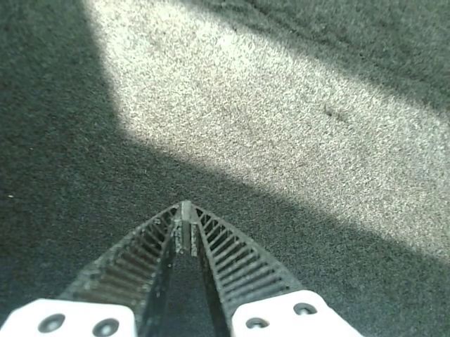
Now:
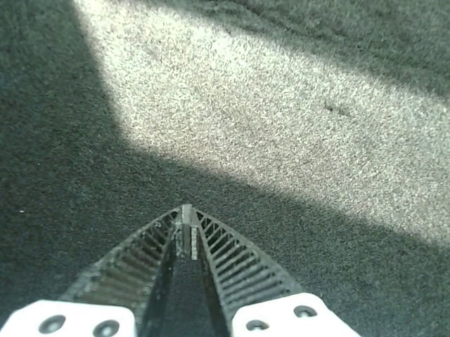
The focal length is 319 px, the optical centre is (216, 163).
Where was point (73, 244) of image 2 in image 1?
[62, 233]
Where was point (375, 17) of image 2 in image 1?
[378, 26]
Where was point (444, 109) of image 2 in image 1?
[438, 123]
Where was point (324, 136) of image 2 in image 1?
[321, 140]
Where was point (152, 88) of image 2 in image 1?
[153, 80]
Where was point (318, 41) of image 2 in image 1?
[322, 45]
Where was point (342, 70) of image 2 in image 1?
[344, 77]
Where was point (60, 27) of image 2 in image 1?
[62, 9]
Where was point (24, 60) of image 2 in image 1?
[22, 40]
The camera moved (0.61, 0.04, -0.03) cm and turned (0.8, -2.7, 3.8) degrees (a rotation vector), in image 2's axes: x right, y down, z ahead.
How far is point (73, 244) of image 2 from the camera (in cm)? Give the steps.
In image 1: (62, 233)
Lens distortion: small
With the camera's turn undone = (62, 233) rotated by (-0.8, 2.7, -3.8) degrees = (85, 246)
Disparity in x = 85 - 73 = 12 px
Pixels from centre = 85 - 216 = -131 px
Depth = (focal length * move right - pixels from centre * move ahead) / disparity = (319 * 0.61 - (-131) * (-0.03)) / 12 = (194.59 - 3.93) / 12 = 190.66 / 12 = 15.9 cm
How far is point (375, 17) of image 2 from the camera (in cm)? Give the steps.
In image 1: (378, 26)
Lens distortion: small
With the camera's turn undone = (378, 26) rotated by (-0.8, 2.7, -3.8) degrees = (387, 17)
Disparity in x = 387 - 375 = 12 px
Pixels from centre = 387 - 216 = 171 px
Depth = (focal length * move right - pixels from centre * move ahead) / disparity = (319 * 0.61 - 171 * (-0.03)) / 12 = (194.59 - (-5.13)) / 12 = 199.72 / 12 = 16.6 cm
